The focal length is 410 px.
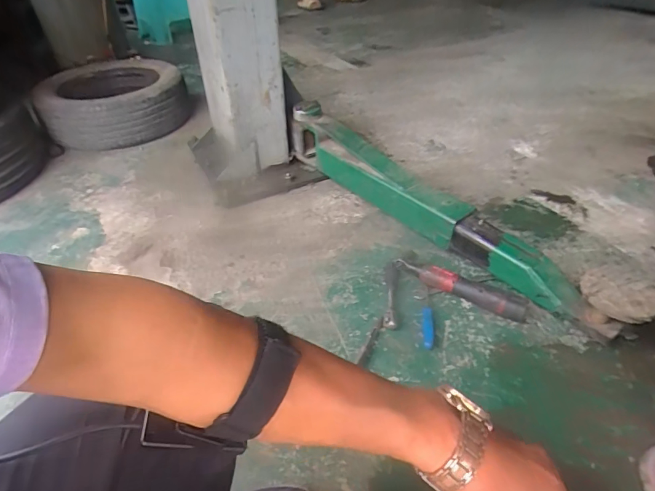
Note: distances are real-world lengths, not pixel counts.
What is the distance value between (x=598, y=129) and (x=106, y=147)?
1722 mm

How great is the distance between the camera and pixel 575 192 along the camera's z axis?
47.65 inches

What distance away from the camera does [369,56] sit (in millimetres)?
2222

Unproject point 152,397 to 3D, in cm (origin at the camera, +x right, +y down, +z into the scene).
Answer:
(-9.6, 8.3, 22.0)

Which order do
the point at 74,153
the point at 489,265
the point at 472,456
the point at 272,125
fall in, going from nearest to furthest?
1. the point at 472,456
2. the point at 489,265
3. the point at 272,125
4. the point at 74,153

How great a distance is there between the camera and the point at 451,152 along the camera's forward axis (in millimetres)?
1406

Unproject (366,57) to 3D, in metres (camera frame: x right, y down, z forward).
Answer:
(0.210, -1.018, 2.234)

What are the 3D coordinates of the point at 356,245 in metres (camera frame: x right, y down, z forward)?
(0.075, 0.000, 1.085)

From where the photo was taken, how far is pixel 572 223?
1101 millimetres

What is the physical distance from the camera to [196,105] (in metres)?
1.719

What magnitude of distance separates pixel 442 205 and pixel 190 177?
774mm

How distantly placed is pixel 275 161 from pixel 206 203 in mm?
332

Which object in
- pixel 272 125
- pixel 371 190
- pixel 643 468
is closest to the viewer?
pixel 643 468

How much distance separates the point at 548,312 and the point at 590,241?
28.4 centimetres

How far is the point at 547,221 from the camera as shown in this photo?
3.665 ft

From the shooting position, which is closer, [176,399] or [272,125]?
[176,399]

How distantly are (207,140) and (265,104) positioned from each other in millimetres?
294

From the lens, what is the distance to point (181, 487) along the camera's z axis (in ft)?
1.046

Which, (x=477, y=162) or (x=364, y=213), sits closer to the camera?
(x=364, y=213)

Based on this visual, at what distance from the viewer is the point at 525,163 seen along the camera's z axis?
52.80 inches

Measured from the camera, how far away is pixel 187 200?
118.7 centimetres

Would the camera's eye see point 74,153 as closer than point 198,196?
No

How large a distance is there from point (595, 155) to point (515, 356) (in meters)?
0.889
